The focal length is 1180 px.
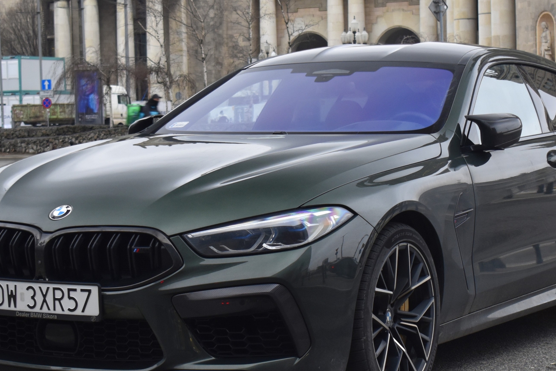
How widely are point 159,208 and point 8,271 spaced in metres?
0.65

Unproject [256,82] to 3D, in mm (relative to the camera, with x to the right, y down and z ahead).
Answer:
(-108, -521, 5973)

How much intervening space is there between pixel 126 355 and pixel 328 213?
0.89 m

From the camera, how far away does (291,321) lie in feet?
13.5

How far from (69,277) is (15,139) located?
46.4 m

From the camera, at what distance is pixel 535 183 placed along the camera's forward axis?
561 cm

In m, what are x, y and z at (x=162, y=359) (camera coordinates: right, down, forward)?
(-0.41, 0.62, 4.17)

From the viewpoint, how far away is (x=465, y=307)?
16.8 feet

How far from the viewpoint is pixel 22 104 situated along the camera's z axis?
230 feet

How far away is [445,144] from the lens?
5.13 meters

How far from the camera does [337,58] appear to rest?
19.4 feet

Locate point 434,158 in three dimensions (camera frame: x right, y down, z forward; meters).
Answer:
(0.66, -0.11, 4.99)

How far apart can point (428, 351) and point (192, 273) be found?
1228 mm

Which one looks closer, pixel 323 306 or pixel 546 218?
pixel 323 306

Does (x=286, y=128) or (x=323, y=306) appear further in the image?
(x=286, y=128)

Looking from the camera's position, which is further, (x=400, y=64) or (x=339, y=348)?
(x=400, y=64)

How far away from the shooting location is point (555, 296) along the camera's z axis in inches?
231

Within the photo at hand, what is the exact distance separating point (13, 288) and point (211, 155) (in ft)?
3.25

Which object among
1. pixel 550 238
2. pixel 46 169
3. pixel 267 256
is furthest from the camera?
pixel 550 238

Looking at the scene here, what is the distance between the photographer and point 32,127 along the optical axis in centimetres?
5182

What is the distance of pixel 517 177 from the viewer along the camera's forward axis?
5465mm

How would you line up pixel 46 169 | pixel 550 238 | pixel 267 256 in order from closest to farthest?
1. pixel 267 256
2. pixel 46 169
3. pixel 550 238

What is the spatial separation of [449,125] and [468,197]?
368 mm
